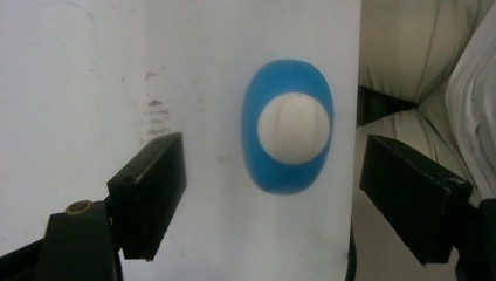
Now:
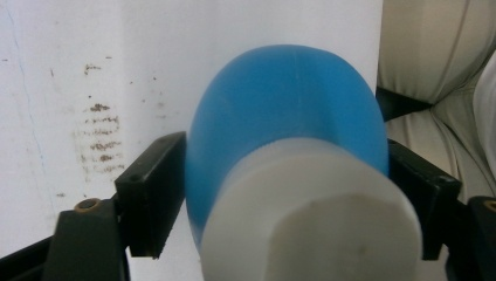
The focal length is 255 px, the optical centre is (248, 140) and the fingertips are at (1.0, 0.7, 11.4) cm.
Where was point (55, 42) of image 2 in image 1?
[126, 57]
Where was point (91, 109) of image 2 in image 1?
[149, 104]
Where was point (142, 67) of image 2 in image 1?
[186, 74]
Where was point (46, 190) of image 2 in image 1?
[113, 165]
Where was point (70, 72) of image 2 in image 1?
[136, 77]
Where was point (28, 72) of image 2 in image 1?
[106, 78]
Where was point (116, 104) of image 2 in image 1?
[167, 101]
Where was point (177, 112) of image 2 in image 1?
[211, 106]
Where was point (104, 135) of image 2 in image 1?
[157, 123]
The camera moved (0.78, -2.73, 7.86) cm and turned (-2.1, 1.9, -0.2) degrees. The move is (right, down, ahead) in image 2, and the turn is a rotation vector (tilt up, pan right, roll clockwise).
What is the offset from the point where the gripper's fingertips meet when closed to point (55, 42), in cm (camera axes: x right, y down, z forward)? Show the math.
Match in image 1: (126, 57)
Lens distortion: small
Without the rotation = (126, 57) rotated by (2.1, -1.9, 0.2) degrees = (114, 45)
Shift in x = 114 - 55 = 59 px
Pixels from centre = 114 - 248 = -134 px
Depth = (focal length * move right - pixels from centre * move ahead) / shift = (255 * 0.78 - (-134) * 7.86) / 59 = (198.9 - (-1053.24)) / 59 = 1252.14 / 59 = 21.2 cm
Right of the camera ≈ -16.2 cm
Down from the camera ≈ -8.2 cm
From the fingertips = (right, down, depth) - fingertips = (-16.2, -8.2, 21.2) - (1.0, 0.7, 11.4) = (-17.2, -8.9, 9.8) cm
Between the fingers? no
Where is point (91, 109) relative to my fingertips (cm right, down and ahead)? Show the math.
Match in image 1: (149, 104)
Lens distortion: small
Without the rotation = (149, 104) rotated by (2.1, -1.9, 0.2) degrees = (139, 93)
Shift in x = 139 - 91 = 48 px
Pixels from centre = 139 - 248 = -109 px
Depth = (focal length * move right - pixels from centre * move ahead) / shift = (255 * 0.78 - (-109) * 7.86) / 48 = (198.9 - (-856.74)) / 48 = 1055.64 / 48 = 22.0 cm
Right of the camera = (x - centre x) * depth / focal length = (91 - 248) * 22.0 / 255 = -13.5 cm
Down from the camera = (y - centre y) * depth / focal length = (109 - 140) * 22.0 / 255 = -2.7 cm
From the fingertips = (right, down, depth) - fingertips = (-13.5, -2.7, 22.0) - (1.0, 0.7, 11.4) = (-14.5, -3.4, 10.6) cm
Between the fingers? no
